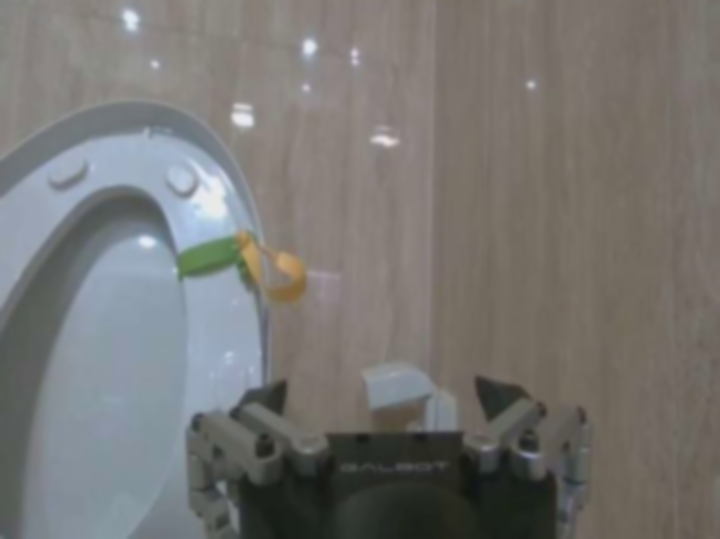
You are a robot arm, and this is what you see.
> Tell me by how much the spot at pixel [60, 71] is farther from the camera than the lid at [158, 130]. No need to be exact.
Roughly 21 cm.
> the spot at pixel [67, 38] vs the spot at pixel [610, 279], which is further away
The spot at pixel [67, 38].
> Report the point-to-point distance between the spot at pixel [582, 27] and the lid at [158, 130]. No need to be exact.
Roughly 54 cm.
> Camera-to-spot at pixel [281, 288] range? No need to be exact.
Roughly 43 cm.
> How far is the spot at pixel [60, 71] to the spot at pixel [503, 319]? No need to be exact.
Roughly 88 cm.
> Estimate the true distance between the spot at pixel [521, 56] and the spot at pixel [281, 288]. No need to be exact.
Roughly 39 cm.
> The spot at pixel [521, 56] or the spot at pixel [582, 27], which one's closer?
The spot at pixel [582, 27].
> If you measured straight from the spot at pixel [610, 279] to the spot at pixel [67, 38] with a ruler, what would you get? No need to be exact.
Roughly 97 cm.
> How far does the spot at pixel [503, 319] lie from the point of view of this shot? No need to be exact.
Roughly 53 cm.
